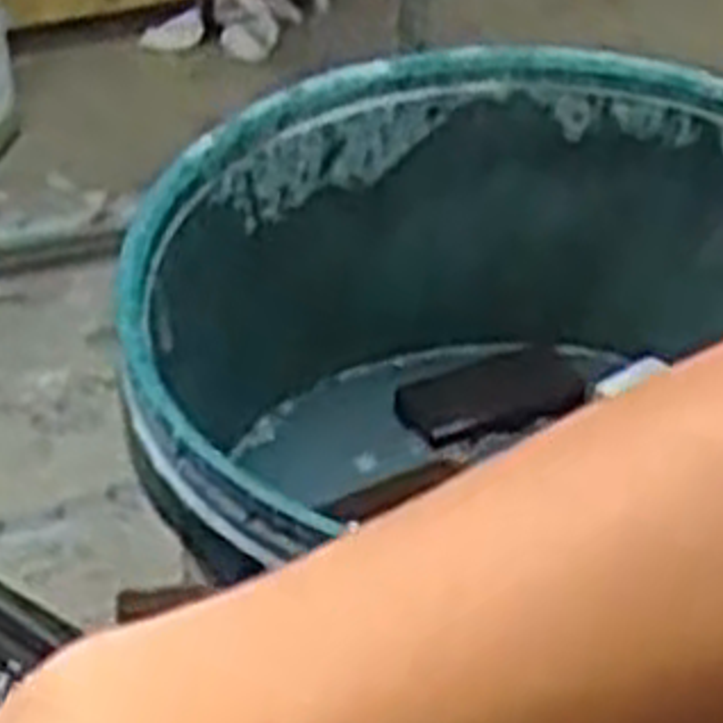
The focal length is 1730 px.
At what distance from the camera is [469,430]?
2.546 feet

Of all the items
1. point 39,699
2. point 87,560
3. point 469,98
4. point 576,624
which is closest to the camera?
point 576,624

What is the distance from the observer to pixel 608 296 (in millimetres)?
796

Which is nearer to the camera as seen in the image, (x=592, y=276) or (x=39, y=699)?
(x=39, y=699)

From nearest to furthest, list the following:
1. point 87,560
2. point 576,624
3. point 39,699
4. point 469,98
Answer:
point 576,624, point 39,699, point 469,98, point 87,560

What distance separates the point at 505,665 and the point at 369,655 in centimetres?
2.2

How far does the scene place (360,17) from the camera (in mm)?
1357

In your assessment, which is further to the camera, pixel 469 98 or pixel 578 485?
pixel 469 98

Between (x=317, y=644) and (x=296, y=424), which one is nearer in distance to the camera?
(x=317, y=644)

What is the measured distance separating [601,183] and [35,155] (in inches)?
26.28

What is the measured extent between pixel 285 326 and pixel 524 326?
0.12 m

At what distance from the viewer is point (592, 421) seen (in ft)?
0.98

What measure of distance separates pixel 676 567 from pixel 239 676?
74 mm

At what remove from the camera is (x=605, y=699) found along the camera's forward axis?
276mm

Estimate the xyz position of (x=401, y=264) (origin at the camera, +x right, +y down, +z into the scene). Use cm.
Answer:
(1.8, -4.4, 78.9)

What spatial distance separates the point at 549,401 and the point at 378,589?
0.52m

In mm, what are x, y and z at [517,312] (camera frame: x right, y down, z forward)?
(73, -23, 807)

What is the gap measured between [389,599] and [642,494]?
0.04m

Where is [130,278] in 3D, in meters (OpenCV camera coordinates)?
(-0.085, -0.031, 0.645)

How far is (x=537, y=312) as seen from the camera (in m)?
0.81

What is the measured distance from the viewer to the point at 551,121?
29.82 inches

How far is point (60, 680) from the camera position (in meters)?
0.30

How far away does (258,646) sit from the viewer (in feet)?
0.95
